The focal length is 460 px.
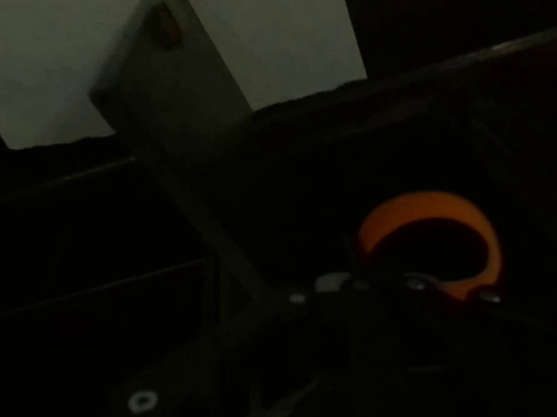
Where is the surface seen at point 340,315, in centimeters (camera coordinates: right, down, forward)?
(1.6, 2.7, 11.5)

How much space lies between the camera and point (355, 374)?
0.085 m

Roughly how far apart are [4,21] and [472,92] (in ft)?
1.172

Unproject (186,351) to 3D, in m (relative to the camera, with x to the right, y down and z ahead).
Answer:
(-0.020, 0.031, 0.100)

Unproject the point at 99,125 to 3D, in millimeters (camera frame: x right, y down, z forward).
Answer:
(-146, -68, 375)

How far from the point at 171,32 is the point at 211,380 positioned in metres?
0.170

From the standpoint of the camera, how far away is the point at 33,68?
34.3cm

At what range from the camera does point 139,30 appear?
6.88 inches

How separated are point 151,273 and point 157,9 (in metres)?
0.168

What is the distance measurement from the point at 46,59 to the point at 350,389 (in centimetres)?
34.9

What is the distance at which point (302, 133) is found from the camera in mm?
394

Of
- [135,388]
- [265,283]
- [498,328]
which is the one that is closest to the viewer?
[135,388]

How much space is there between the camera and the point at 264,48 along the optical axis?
1.167ft

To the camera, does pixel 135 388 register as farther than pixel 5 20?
No

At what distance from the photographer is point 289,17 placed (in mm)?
344

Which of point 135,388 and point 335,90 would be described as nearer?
point 135,388

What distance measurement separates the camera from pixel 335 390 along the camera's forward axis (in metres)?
0.090

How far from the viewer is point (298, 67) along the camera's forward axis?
36.7 centimetres

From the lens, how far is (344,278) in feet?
0.440

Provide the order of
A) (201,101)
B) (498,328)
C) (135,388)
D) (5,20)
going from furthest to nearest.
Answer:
(5,20) > (201,101) > (498,328) > (135,388)

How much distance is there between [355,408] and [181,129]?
0.405 feet

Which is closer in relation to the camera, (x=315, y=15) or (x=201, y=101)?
(x=201, y=101)

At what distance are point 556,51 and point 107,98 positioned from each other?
0.378 m
